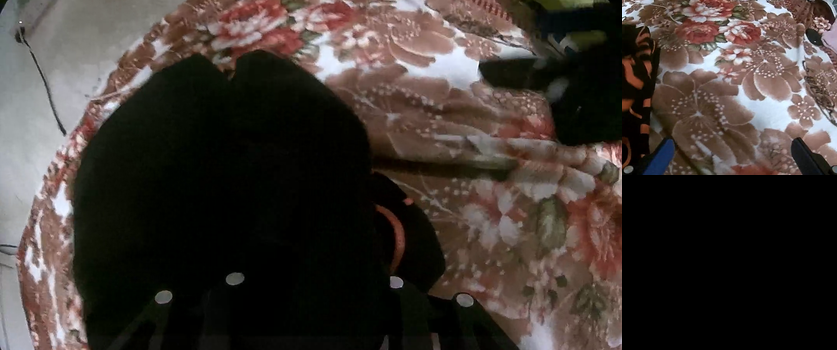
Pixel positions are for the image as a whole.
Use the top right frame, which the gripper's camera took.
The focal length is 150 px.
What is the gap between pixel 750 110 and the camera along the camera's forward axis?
0.887 ft

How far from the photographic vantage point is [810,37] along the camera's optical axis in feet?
1.57

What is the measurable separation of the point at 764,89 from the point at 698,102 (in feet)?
0.46

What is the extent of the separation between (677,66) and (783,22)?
1.374 ft

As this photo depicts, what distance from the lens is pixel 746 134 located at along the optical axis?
0.24m

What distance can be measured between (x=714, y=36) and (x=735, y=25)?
0.304ft

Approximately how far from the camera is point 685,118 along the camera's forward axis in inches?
9.52

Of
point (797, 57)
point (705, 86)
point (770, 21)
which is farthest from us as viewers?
point (770, 21)

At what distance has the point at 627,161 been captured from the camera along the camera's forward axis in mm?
143

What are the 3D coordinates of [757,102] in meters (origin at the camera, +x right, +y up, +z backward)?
(0.055, -0.030, -0.284)

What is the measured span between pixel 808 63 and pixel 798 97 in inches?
5.72

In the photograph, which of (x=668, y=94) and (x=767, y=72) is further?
(x=767, y=72)

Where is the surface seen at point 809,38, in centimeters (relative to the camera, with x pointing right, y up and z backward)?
(30.4, 19.5, -47.7)

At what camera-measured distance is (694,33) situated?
390mm

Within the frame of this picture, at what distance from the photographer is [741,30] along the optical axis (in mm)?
426

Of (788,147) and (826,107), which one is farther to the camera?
(826,107)

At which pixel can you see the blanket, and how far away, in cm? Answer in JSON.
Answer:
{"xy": [734, 79], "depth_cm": 31.2}

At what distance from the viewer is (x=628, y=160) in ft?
0.47
